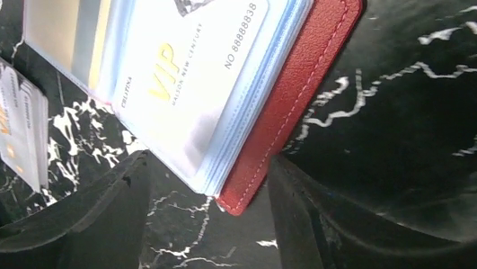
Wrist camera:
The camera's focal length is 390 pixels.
Forward distance along the approach axis, fingertips to the card at <198, 14>? Give it in mm.
roughly 34 mm
Sideways, where's the card at <198, 14> compared to the fingertips? Give it in mm.
3 mm to the left
